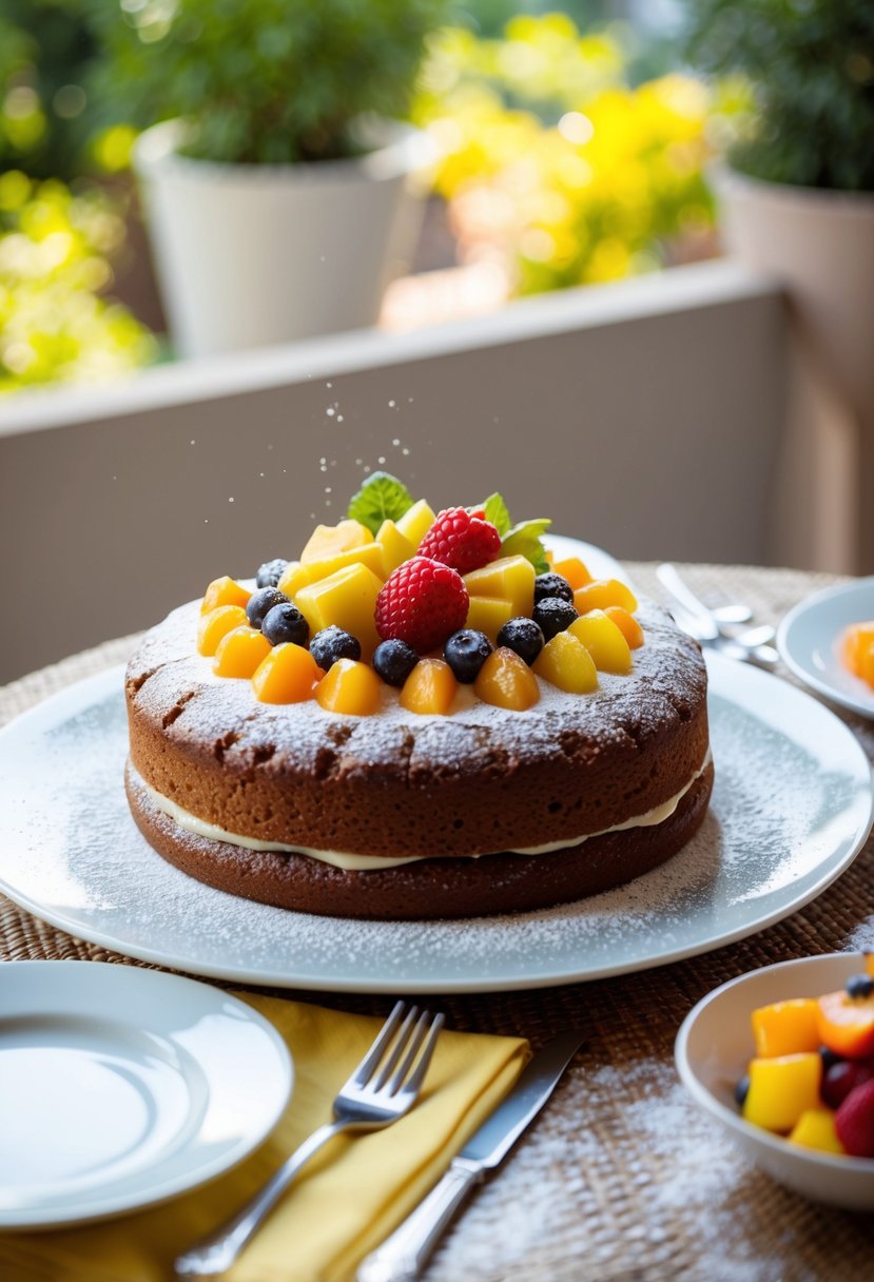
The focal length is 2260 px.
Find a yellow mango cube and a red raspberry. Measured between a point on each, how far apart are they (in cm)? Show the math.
Yellow mango cube: pixel (332, 567), depth ≈ 85.3 cm
Red raspberry: pixel (422, 604), depth ≈ 80.4 cm
Offset across the image ≈ 3.7 cm
Depth offset = 85.3 − 80.4 = 4.9 cm
Total distance = √(offset across the image² + depth offset²) = √(3.7² + 4.9²) = 6.1 cm
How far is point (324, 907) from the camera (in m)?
0.78
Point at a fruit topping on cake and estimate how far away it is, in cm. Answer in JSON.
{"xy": [421, 615], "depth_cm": 80.6}
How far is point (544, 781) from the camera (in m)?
0.78
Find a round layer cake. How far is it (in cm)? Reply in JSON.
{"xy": [418, 784], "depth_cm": 77.1}
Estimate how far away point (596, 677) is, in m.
0.82
